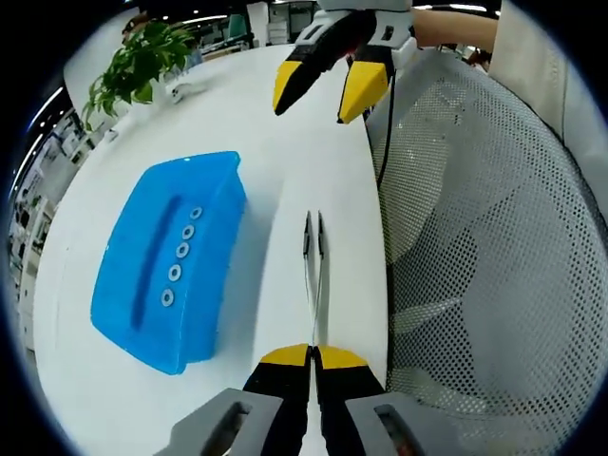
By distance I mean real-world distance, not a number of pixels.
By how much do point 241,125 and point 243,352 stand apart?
300 mm

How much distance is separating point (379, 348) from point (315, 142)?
229 mm

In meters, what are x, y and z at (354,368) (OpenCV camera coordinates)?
(0.018, 0.055, 0.078)

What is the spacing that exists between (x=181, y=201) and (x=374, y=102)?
0.685 ft

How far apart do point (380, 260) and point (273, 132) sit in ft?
0.71

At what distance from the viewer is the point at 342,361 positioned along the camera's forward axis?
8.6cm

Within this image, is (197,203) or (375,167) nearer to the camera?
(197,203)

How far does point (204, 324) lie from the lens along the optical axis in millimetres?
113

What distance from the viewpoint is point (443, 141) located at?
6.45 inches

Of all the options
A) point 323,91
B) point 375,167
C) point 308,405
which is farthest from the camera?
point 323,91

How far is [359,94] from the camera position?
0.09m

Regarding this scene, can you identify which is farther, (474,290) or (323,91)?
(323,91)

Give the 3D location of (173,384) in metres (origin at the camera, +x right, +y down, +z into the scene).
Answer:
(-0.121, 0.118, 0.108)

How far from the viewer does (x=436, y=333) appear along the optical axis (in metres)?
0.13

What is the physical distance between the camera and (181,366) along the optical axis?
0.256 feet

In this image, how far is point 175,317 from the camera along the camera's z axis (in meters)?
0.13

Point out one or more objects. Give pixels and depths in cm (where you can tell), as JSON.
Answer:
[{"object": "table", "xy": [267, 171], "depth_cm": 20.3}, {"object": "blue container", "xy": [143, 328]}, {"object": "tweezers", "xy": [307, 256], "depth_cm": 15.9}]

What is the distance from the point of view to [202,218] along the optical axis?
6.79 inches
